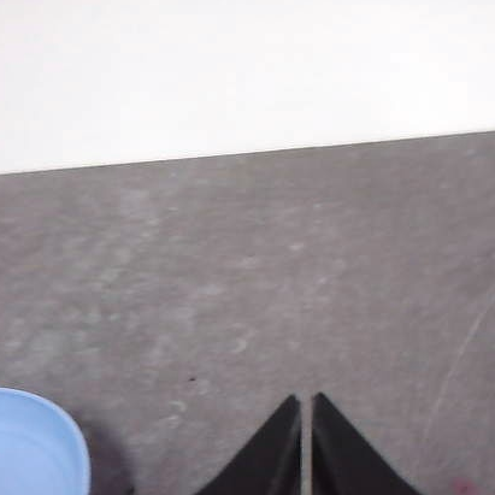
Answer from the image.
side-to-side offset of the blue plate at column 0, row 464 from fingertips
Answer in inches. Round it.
Best guess: 6 inches to the left.

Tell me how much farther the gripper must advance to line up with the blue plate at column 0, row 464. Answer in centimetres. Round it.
13 centimetres along the approach axis.

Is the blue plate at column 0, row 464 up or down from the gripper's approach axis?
Move the gripper down.

